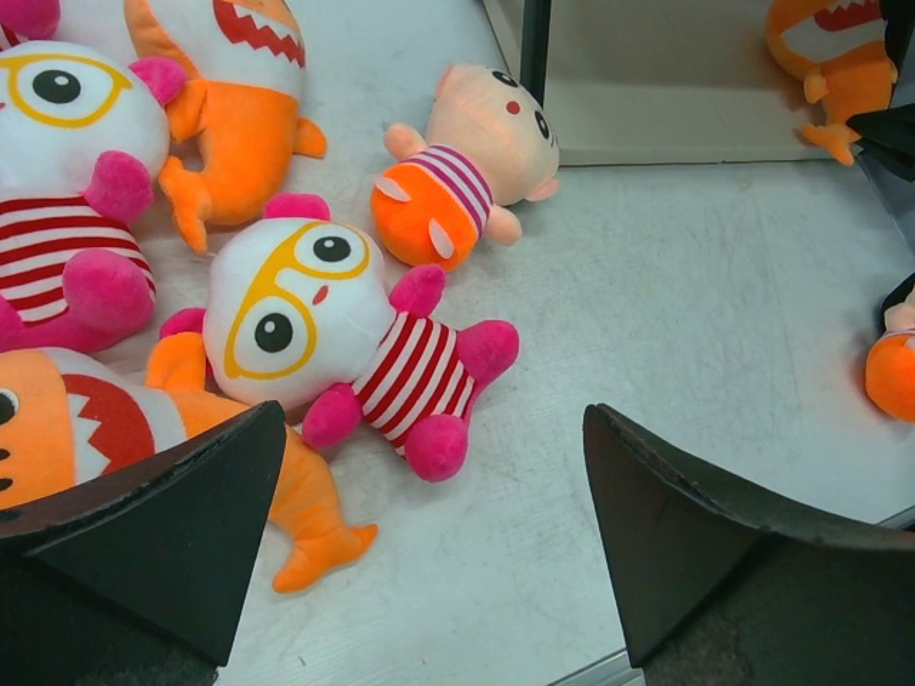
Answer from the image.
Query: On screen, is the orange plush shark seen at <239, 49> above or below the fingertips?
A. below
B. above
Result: B.
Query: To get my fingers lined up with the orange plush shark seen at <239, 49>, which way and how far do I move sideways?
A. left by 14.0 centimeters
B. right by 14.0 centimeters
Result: A.
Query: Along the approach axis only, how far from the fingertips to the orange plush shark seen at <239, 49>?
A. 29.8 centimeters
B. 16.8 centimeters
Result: A.
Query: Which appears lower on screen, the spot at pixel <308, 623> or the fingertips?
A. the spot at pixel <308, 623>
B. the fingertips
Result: A.
